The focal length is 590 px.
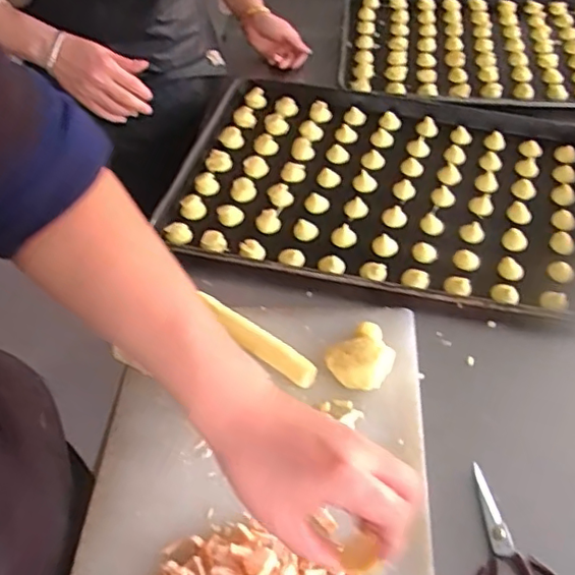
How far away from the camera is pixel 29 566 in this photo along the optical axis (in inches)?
19.19

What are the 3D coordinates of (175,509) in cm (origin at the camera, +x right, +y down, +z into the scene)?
(-10.7, 21.6, 59.1)

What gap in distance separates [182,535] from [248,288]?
12.49 inches

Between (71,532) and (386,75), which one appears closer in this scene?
(71,532)

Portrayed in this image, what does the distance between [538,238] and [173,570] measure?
0.62m

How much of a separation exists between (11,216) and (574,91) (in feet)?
3.33

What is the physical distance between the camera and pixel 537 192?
867 millimetres

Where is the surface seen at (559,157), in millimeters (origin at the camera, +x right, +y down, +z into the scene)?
(437, -210, 915)

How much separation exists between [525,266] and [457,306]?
0.401ft

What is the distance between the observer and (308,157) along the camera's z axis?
3.132 feet

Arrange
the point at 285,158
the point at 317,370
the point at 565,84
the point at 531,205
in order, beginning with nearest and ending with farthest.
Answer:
1. the point at 317,370
2. the point at 531,205
3. the point at 285,158
4. the point at 565,84

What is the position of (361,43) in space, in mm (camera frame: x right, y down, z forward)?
(150, -481, 1176)

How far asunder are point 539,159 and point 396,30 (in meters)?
0.46

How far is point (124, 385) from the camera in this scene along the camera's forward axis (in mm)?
675

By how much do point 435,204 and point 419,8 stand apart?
0.58 metres

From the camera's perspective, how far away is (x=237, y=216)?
87.0cm

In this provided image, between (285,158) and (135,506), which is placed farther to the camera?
(285,158)

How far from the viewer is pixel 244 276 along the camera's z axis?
0.80 meters

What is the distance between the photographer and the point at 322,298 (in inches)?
30.55

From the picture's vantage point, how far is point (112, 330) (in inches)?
17.08

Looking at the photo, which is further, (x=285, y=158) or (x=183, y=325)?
(x=285, y=158)

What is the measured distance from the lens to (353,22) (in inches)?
49.01

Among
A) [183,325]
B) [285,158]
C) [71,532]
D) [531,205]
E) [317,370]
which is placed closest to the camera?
[183,325]
